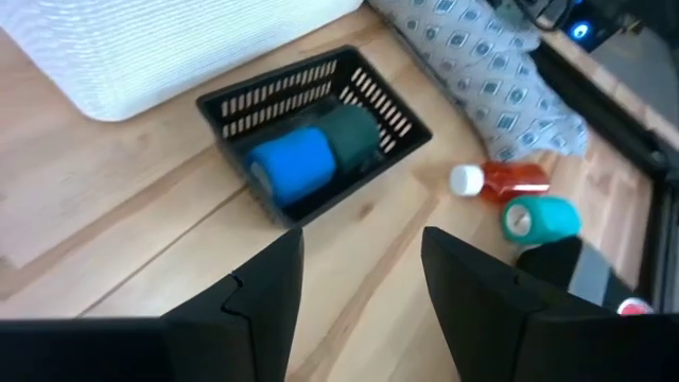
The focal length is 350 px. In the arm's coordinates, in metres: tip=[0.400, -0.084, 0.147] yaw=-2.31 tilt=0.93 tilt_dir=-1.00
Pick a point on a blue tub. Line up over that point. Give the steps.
Blue tub: at (292, 165)
Going straight down, the gripper lands at: (279, 323)
Error right in the image ~ -0.009 m (measured parallel to the ground, though from here the point appears right of the landing spot)
Error up in the image ~ 0.096 m
Image right, in the arm's axes = (cos(yaw), sin(yaw)) = (cos(-2.31), sin(-2.31)) = (-0.674, -0.739)
Image up, in the arm's axes = (-sin(yaw), cos(yaw)) = (0.739, -0.674)
Move = error right * image right + error up * image up = -0.009 * (-0.674, -0.739) + 0.096 * (0.739, -0.674) = (0.077, -0.058) m
Goal = tip + move = (0.400, -0.084) + (0.077, -0.058) = (0.477, -0.142) m
Length of the move = sqrt(0.077**2 + (-0.058)**2) = 0.096 m
Lined up already (within 0.02 m)? 0.096 >= 0.02, so no
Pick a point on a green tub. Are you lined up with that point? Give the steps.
Green tub: at (345, 138)
Going straight down, the gripper lands at: (279, 323)
Error right in the image ~ 0.030 m
Error up in the image ~ 0.130 m
Image right, in the arm's axes = (cos(yaw), sin(yaw)) = (cos(-2.31), sin(-2.31)) = (-0.674, -0.739)
Image up, in the arm's axes = (-sin(yaw), cos(yaw)) = (0.739, -0.674)
Move = error right * image right + error up * image up = 0.030 * (-0.674, -0.739) + 0.130 * (0.739, -0.674) = (0.076, -0.110) m
Goal = tip + move = (0.400, -0.084) + (0.076, -0.110) = (0.476, -0.194) m
Length of the move = sqrt(0.076**2 + (-0.110)**2) = 0.134 m
Lined up (within 0.02 m)? 0.134 >= 0.02, so no
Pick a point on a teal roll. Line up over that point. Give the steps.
Teal roll: at (541, 220)
Going straight down, the gripper lands at: (279, 323)
Error right in the image ~ 0.217 m
Error up in the image ~ 0.091 m
Image right, in the arm's axes = (cos(yaw), sin(yaw)) = (cos(-2.31), sin(-2.31)) = (-0.674, -0.739)
Image up, in the arm's axes = (-sin(yaw), cos(yaw)) = (0.739, -0.674)
Move = error right * image right + error up * image up = 0.217 * (-0.674, -0.739) + 0.091 * (0.739, -0.674) = (-0.079, -0.222) m
Goal = tip + move = (0.400, -0.084) + (-0.079, -0.222) = (0.321, -0.306) m
Length of the move = sqrt((-0.079)**2 + (-0.222)**2) = 0.236 m
Lined up already (within 0.02 m)? 0.236 >= 0.02, so no
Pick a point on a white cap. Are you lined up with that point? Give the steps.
White cap: at (466, 180)
Going straight down, the gripper lands at: (279, 323)
Error right in the image ~ 0.157 m
Error up in the image ~ 0.129 m
Image right, in the arm's axes = (cos(yaw), sin(yaw)) = (cos(-2.31), sin(-2.31)) = (-0.674, -0.739)
Image up, in the arm's axes = (-sin(yaw), cos(yaw)) = (0.739, -0.674)
Move = error right * image right + error up * image up = 0.157 * (-0.674, -0.739) + 0.129 * (0.739, -0.674) = (-0.010, -0.203) m
Goal = tip + move = (0.400, -0.084) + (-0.010, -0.203) = (0.390, -0.287) m
Length of the move = sqrt((-0.010)**2 + (-0.203)**2) = 0.203 m
Lined up (within 0.02 m)? 0.203 >= 0.02, so no
